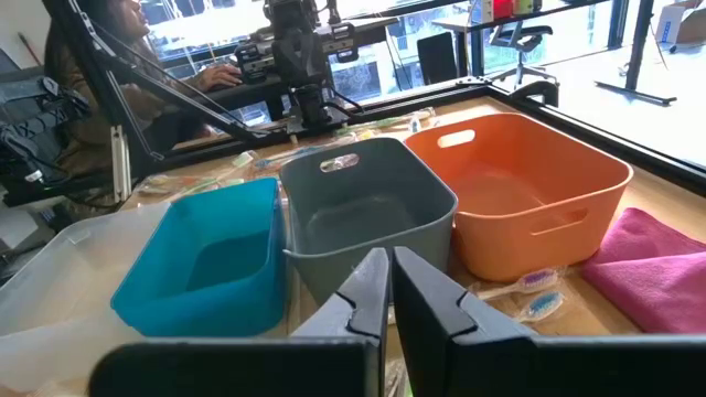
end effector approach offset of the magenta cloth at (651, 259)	0.129 m
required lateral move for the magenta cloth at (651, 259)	Right
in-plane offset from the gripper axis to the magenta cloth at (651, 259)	Right by 0.200 m / down by 0.076 m
